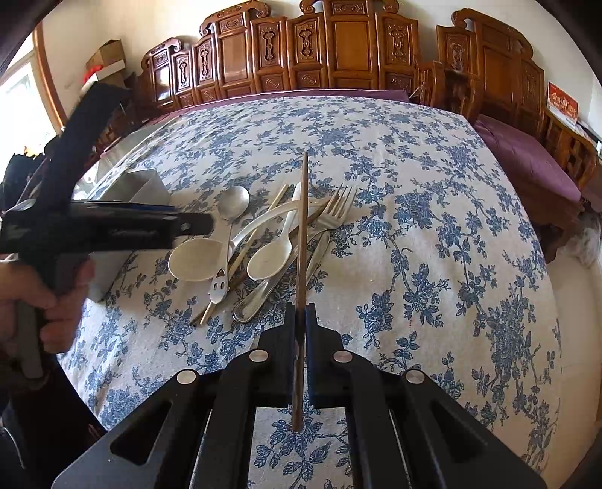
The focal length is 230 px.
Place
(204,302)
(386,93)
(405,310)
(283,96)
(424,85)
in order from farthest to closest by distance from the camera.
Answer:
1. (283,96)
2. (386,93)
3. (424,85)
4. (204,302)
5. (405,310)

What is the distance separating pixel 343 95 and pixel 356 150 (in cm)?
80.6

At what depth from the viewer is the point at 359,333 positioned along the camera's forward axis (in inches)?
6.58

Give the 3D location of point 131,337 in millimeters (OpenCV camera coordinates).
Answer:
(-175, 87, 183)

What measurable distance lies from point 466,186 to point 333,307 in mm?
260

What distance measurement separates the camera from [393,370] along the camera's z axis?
0.476 ft

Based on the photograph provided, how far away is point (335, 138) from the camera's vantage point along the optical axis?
1.180ft

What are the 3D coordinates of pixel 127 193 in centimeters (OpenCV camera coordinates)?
(-31.3, -11.1, 32.5)

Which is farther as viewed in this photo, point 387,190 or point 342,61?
point 342,61

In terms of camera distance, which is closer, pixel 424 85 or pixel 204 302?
pixel 204 302

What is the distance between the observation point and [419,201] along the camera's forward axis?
0.807 ft

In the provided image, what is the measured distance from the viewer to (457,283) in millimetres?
176

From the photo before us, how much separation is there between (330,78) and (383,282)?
4.076 ft

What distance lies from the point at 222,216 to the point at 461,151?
1.353 ft

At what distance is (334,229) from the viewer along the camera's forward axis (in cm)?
23.4

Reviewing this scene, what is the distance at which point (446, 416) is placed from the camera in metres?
0.047

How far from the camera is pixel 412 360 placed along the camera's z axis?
147mm
